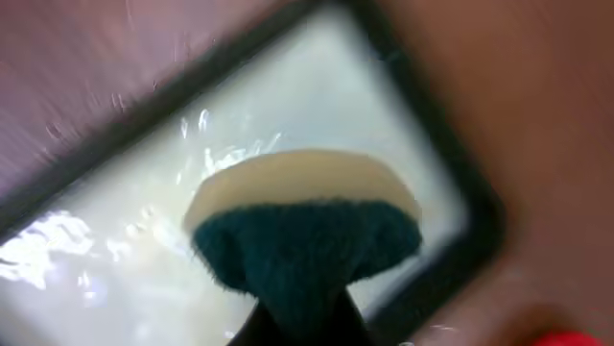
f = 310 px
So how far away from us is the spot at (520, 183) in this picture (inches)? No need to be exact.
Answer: 10 inches
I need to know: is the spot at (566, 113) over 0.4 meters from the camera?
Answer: no
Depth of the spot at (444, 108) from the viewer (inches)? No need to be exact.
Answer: 9 inches
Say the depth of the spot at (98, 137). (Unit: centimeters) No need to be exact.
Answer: 17 centimeters
